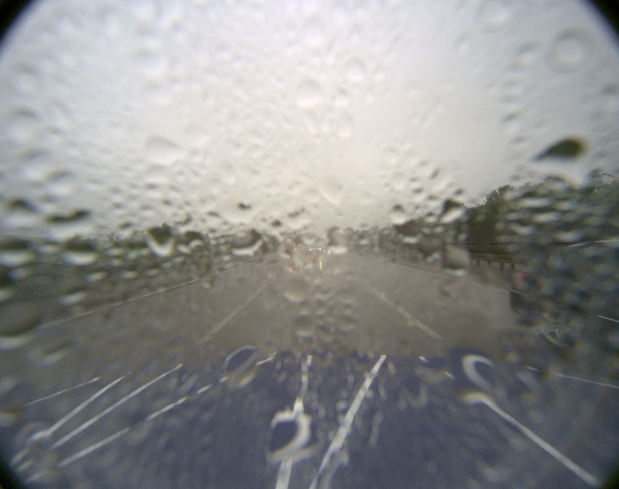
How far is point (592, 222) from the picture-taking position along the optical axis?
71.6ft

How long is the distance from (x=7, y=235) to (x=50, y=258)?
52.1 meters

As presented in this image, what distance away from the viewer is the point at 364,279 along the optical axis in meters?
9.75

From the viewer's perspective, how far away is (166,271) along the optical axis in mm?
14183

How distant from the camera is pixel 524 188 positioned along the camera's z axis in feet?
101

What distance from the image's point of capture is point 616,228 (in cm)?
2007

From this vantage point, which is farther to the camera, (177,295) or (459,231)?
(459,231)

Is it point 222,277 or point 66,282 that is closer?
point 66,282

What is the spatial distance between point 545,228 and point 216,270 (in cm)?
3686

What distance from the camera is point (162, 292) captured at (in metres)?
8.55

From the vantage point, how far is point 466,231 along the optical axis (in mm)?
39902

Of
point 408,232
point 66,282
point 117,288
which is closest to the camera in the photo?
point 66,282

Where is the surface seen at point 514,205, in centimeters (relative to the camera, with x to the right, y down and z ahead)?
(3051, -623, 3247)

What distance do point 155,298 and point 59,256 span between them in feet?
27.2

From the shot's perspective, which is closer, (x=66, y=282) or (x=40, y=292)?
(x=40, y=292)

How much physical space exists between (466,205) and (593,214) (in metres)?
21.8

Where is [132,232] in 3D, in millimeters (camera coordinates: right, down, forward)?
(-19653, -1559, 23937)

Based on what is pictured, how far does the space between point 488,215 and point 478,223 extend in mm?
4547

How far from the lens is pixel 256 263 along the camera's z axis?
21755 millimetres

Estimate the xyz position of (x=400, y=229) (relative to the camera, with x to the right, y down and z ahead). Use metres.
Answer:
(31.91, -6.36, 77.33)

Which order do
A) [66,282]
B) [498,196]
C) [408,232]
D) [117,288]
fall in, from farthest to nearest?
[408,232] → [498,196] → [117,288] → [66,282]

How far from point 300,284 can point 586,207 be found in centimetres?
3776

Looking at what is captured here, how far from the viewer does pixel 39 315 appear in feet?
19.8
